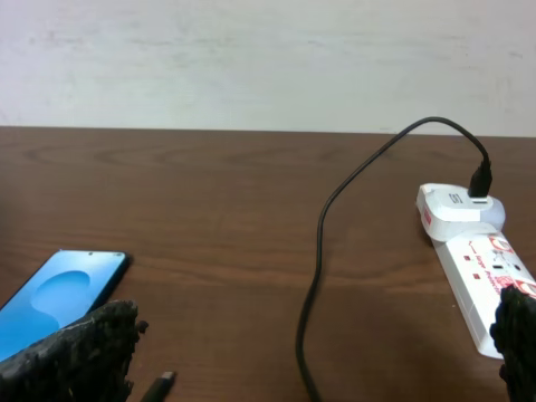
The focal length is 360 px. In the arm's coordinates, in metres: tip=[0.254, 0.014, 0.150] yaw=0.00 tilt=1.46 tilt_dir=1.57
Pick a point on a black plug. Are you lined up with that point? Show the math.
Black plug: at (480, 182)
Where the gripper would land if it went straight down: below the image
Gap right in the image ≈ 0.156 m
Gap up in the image ≈ 0.223 m
Image right, in the arm's axes = (cos(yaw), sin(yaw)) = (cos(0.00), sin(0.00)) = (1.000, 0.000)
Image up, in the arm's axes = (-sin(yaw), cos(yaw)) = (0.000, 1.000)
Move = gap right × image right + gap up × image up = 0.156 × (1.000, 0.000) + 0.223 × (0.000, 1.000) = (0.156, 0.223) m
New position = tip + move = (0.254, 0.014) + (0.156, 0.223) = (0.410, 0.237) m
Distance to move = √(0.156² + 0.223²) = 0.272 m
Lined up (within 0.02 m)? 0.272 ≥ 0.02, so no
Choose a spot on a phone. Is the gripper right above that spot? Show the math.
Phone: at (68, 288)
Where the gripper would land if it went straight down: below the image
Gap right in the image ≈ -0.200 m
Gap up in the image ≈ 0.158 m
Image right, in the arm's axes = (cos(yaw), sin(yaw)) = (cos(0.00), sin(0.00)) = (1.000, 0.000)
Image up, in the arm's axes = (-sin(yaw), cos(yaw)) = (0.000, 1.000)
Move = gap right × image right + gap up × image up = -0.200 × (1.000, 0.000) + 0.158 × (0.000, 1.000) = (-0.200, 0.158) m
New position = tip + move = (0.254, 0.014) + (-0.200, 0.158) = (0.054, 0.172) m
Distance to move = √((-0.200)² + 0.158²) = 0.255 m
Lined up (within 0.02 m)? 0.255 ≥ 0.02, so no
